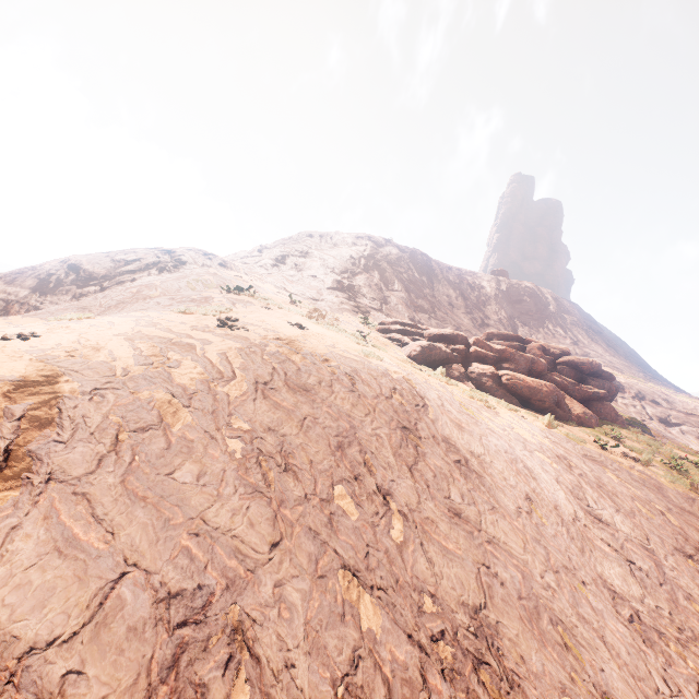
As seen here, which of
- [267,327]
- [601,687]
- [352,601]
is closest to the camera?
[352,601]

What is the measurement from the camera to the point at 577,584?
220 inches

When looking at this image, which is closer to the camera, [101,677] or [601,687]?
[101,677]

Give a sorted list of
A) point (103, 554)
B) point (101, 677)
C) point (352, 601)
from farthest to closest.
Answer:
1. point (352, 601)
2. point (103, 554)
3. point (101, 677)

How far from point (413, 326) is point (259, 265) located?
15.3 m

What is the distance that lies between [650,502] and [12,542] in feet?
40.8

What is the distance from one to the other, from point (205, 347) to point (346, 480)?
3.76m

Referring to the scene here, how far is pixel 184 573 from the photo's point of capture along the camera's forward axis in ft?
10.1

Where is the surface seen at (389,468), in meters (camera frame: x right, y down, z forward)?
(0.65, 1.94, 5.71)

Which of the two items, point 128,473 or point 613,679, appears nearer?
point 128,473

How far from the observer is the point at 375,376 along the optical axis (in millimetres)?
8242

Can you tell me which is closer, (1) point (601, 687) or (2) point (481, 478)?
(1) point (601, 687)

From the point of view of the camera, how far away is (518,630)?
4254mm

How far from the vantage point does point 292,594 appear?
337cm

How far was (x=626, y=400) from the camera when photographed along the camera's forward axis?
2902 cm

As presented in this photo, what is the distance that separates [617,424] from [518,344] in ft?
22.5

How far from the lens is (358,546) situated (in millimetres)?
4176

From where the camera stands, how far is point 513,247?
242 ft

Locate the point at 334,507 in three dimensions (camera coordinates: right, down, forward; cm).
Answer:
(-19, 204, 451)

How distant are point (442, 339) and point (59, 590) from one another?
16850mm

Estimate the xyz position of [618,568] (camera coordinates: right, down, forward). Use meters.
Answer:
(5.03, 4.09, 6.54)

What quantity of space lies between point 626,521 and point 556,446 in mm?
2355

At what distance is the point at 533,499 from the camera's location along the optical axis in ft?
22.6
